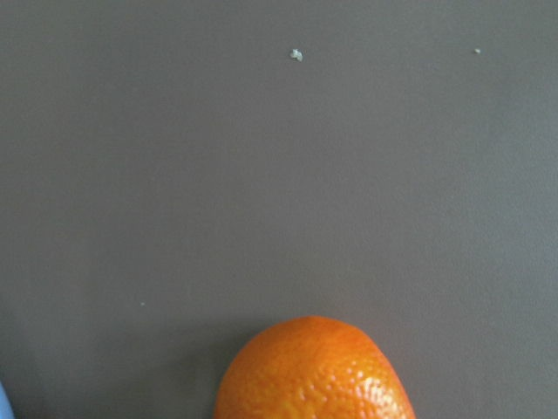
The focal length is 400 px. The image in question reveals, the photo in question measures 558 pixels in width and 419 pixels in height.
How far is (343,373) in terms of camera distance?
0.411ft

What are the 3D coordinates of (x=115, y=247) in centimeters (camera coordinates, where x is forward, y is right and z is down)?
(19.0, -7.7, 1.8)

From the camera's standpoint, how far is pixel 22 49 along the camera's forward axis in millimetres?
202

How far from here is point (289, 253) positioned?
18.5cm

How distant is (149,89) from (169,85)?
10mm

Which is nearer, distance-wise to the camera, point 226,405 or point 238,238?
point 226,405

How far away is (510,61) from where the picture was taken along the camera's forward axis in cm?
18.8

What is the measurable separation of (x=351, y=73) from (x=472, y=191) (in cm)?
7.8

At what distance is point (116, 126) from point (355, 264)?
13.2cm

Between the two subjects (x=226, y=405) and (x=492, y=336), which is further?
(x=492, y=336)

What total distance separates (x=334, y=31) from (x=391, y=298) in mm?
128

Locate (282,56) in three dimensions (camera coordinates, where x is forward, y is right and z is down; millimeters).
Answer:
(195, 1, -73)

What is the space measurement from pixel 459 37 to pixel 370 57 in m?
0.043

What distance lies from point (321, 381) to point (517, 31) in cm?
18.1

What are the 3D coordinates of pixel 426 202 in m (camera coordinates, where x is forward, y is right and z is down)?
(0.184, 0.067, -0.002)

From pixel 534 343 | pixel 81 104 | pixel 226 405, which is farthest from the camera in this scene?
pixel 81 104

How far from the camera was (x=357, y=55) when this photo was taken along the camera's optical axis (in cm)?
19.3

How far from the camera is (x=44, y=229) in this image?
0.192 meters

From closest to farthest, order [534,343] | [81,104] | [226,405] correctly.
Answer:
[226,405]
[534,343]
[81,104]

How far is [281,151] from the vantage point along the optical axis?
0.190 metres

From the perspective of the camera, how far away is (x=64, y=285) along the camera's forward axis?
189mm

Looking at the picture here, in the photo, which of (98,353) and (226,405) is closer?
(226,405)

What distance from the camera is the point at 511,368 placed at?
175mm
